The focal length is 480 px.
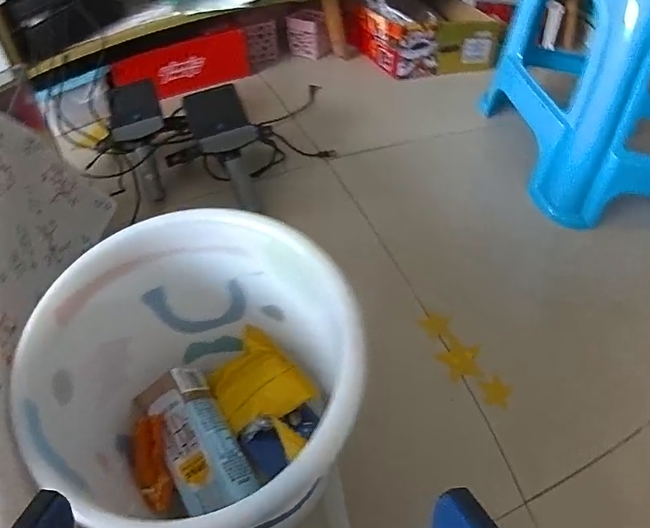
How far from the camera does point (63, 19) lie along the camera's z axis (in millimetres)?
663

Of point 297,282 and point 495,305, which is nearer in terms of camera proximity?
point 297,282

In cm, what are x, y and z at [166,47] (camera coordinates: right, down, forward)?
(-29.2, -44.8, 85.3)

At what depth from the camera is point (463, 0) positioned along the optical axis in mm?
1023

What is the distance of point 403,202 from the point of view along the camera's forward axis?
0.733m

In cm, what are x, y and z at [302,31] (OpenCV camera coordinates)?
(-3.1, -52.6, 98.3)

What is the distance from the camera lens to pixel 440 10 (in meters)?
0.998

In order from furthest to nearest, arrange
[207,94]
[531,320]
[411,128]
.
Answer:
1. [411,128]
2. [207,94]
3. [531,320]

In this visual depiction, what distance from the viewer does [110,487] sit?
0.823 ft

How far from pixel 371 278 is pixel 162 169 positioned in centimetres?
40.2

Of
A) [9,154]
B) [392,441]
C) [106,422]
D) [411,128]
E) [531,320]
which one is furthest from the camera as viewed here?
[411,128]

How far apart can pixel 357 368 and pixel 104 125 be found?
0.818 meters

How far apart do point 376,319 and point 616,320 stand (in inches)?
14.61

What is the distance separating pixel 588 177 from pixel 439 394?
1.427ft

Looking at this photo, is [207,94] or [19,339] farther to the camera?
[207,94]

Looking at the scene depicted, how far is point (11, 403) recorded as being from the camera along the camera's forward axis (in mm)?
199

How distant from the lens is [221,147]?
65.9 centimetres

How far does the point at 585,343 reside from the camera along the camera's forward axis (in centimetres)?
58.6

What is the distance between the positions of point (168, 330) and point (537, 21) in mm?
827

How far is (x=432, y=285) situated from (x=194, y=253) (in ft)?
1.348

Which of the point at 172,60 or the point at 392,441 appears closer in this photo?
the point at 392,441

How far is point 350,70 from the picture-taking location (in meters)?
1.000

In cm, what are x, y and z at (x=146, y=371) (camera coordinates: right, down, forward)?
(-13.5, 7.9, 33.7)
